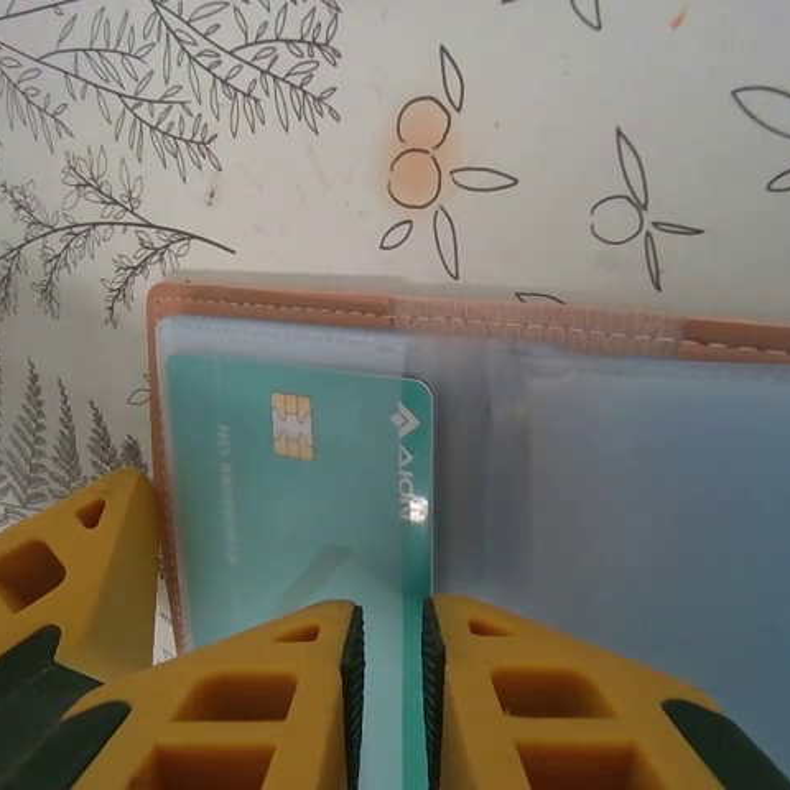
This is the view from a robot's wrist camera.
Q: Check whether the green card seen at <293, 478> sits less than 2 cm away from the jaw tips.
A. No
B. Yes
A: A.
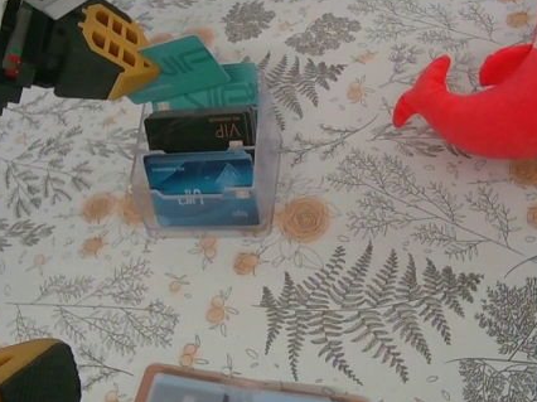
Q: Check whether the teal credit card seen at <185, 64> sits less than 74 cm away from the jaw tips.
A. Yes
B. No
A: A.
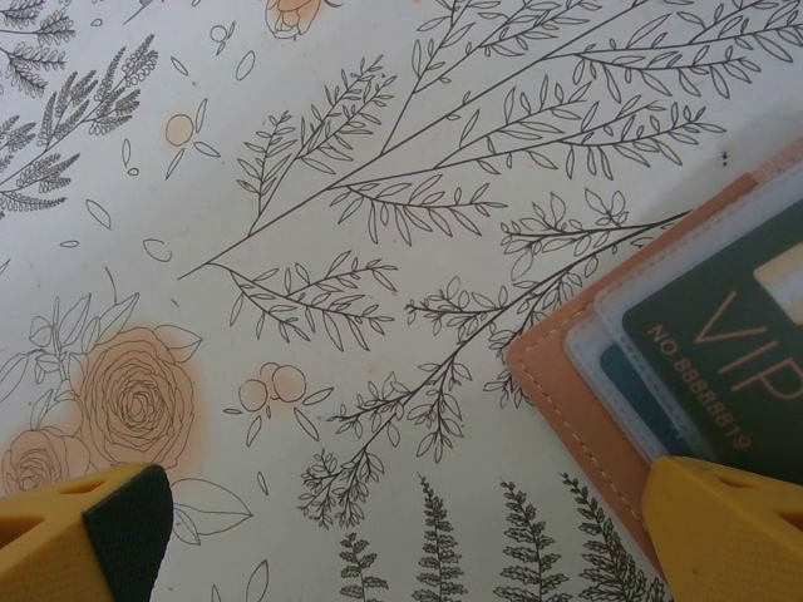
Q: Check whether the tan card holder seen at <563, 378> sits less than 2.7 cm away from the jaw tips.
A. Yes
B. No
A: B.
